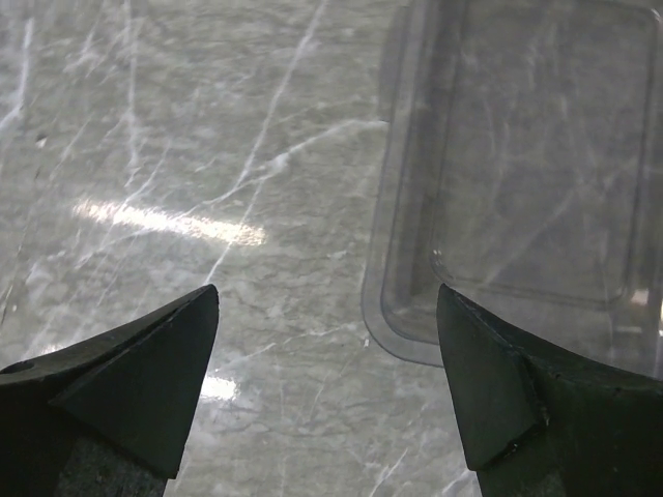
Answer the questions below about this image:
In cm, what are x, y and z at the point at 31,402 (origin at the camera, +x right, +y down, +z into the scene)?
(-4.7, 2.4, 6.2)

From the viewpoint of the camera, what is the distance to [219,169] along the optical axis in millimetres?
385

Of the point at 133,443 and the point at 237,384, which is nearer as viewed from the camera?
the point at 133,443

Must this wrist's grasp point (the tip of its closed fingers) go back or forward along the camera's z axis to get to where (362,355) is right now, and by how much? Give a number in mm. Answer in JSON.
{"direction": "forward", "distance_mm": 219}

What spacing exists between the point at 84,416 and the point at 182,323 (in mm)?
46

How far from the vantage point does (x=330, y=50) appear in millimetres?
393

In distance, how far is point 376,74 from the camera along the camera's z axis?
1.281 ft

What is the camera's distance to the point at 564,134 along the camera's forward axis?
1.255 feet

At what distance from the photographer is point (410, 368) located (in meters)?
0.367

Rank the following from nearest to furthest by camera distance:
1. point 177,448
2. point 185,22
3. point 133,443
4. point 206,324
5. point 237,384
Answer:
point 133,443 → point 177,448 → point 206,324 → point 237,384 → point 185,22

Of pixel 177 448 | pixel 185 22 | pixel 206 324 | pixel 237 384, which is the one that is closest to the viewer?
pixel 177 448

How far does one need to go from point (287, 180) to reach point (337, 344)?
15.8cm

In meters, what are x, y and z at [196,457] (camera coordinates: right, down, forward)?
(-0.129, 0.190, 0.363)

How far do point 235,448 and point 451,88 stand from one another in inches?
15.32

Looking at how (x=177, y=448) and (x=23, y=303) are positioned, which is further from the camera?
(x=23, y=303)

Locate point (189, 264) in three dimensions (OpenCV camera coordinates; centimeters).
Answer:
(-14.0, 1.7, 37.8)

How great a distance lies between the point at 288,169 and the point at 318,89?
8.3 centimetres

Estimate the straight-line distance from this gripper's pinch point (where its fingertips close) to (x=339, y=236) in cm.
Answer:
23.1

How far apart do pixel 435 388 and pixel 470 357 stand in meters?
0.278

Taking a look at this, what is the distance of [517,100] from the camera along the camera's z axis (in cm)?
38.6

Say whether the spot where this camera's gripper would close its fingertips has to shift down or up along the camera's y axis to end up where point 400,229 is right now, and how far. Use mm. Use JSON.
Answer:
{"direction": "up", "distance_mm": 34}

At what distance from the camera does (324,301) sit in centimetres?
37.3

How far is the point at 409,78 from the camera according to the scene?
0.390 meters

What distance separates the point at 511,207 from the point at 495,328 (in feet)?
1.004

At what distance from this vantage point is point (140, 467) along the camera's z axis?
94mm

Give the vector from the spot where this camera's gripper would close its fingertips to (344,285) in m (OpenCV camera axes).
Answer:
(0.010, 0.017, 0.225)

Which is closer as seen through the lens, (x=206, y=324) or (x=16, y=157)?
(x=206, y=324)
